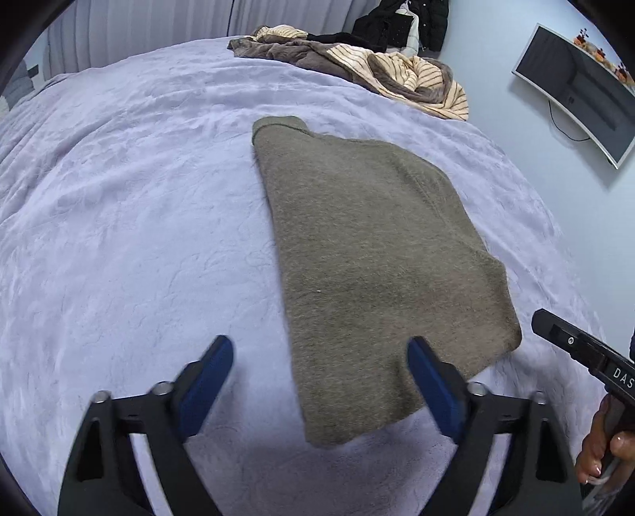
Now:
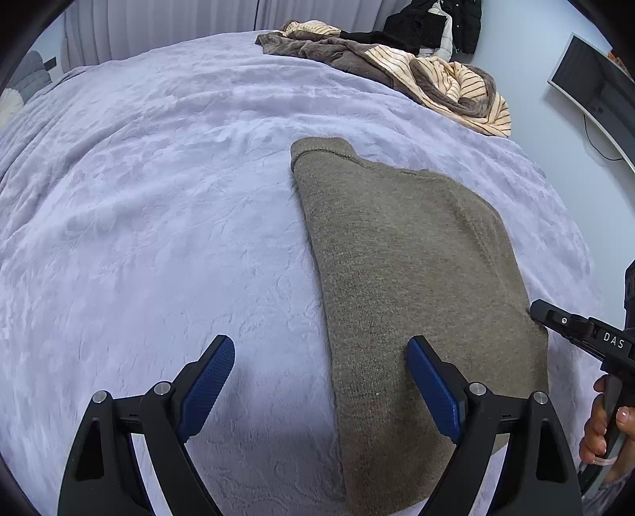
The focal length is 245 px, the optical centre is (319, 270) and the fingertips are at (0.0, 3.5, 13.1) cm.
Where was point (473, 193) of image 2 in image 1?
[419, 158]
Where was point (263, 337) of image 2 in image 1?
[224, 269]
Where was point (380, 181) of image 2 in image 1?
[328, 147]
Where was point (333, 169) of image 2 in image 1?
[285, 137]
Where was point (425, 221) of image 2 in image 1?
[368, 174]
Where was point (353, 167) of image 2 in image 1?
[304, 137]
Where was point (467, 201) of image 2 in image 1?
[410, 160]
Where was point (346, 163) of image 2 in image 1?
[297, 133]
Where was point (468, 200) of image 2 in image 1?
[411, 160]
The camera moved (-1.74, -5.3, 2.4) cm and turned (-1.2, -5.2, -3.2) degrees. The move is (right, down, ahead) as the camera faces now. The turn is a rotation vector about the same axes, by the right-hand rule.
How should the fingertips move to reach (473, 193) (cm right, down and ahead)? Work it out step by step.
In image 1: (419, 158)
Lens distortion: too large to triangulate
Depth ≈ 22.7 cm
Right of the camera ≈ 17.3 cm
Down from the camera ≈ -8.7 cm
From the fingertips = (right, down, depth) - fingertips = (17.3, -8.7, 22.7) - (0.0, 3.5, 13.1) = (17.3, -12.2, 9.6) cm
If I closed now, would that point be between the fingertips? no
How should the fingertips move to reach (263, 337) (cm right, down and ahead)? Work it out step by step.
In image 1: (224, 269)
Lens distortion: small
Without the rotation = (224, 269) rotated by (1.2, 5.2, 3.2) degrees = (249, 259)
Disparity in y = 259 - 337 = -78 px
Pixels from centre = 259 - 270 = -11 px
Depth = (focal length × move down - pixels from centre × move ahead) / disparity = (245 × (-5.3) - (-11) × 2.4) / (-78) = (-1298.5 - (-26.4)) / (-78) = -1272.1 / (-78) = 16.3 cm
Right of the camera ≈ -3.9 cm
Down from the camera ≈ 4.6 cm
From the fingertips = (right, down, depth) - fingertips = (-3.9, 4.6, 16.3) - (0.0, 3.5, 13.1) = (-3.9, 1.1, 3.2) cm
If I closed now, would that point be between the fingertips? no
